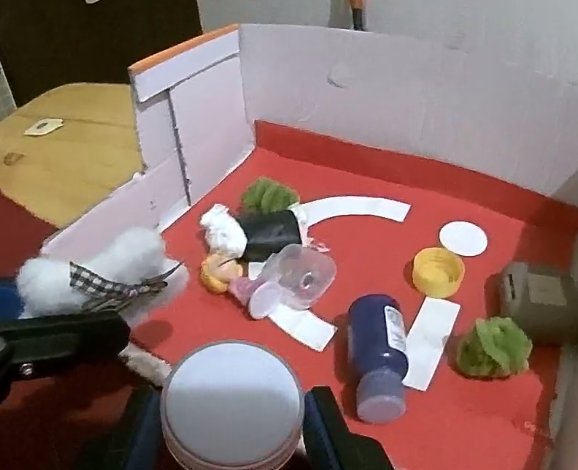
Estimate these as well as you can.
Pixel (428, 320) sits 23.3 centimeters from the camera.
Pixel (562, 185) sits 25.4 centimeters from the camera.
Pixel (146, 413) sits 9.7 centimeters from the camera.
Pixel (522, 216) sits 28.2 centimeters from the camera.
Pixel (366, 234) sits 28.9 centimeters from the camera.
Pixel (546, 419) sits 17.6 centimeters from the camera.
